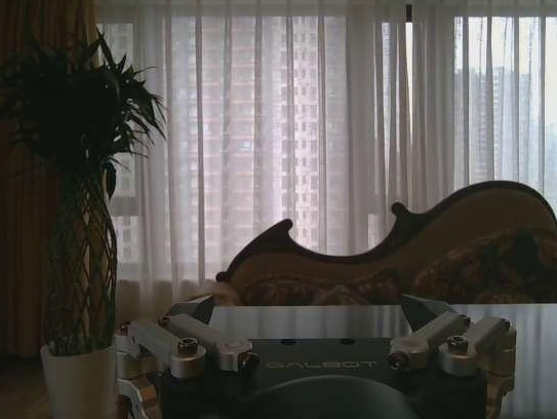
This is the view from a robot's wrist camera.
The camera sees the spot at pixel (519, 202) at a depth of 1.910 m.
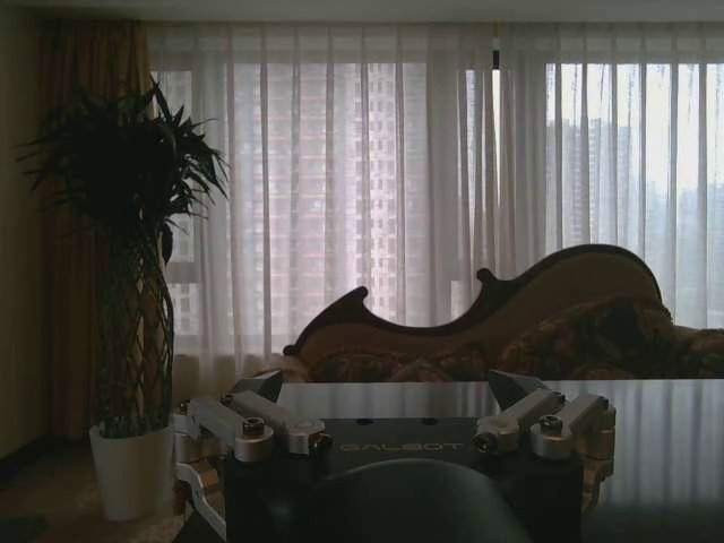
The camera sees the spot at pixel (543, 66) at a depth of 2.546 m.
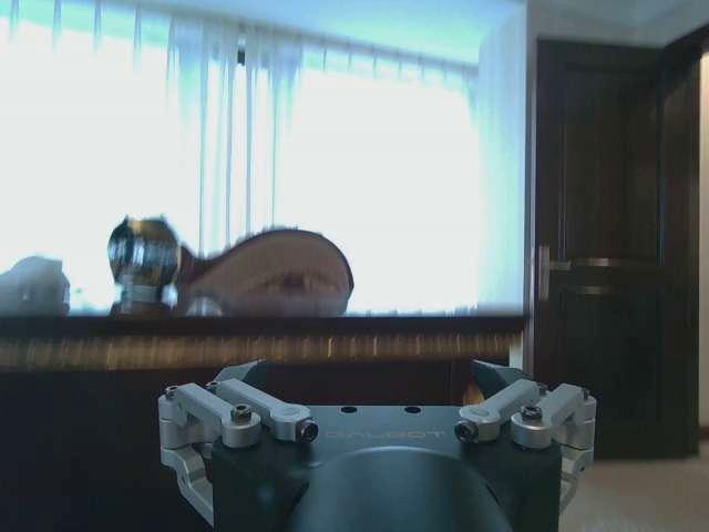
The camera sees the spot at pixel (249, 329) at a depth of 0.368 m.
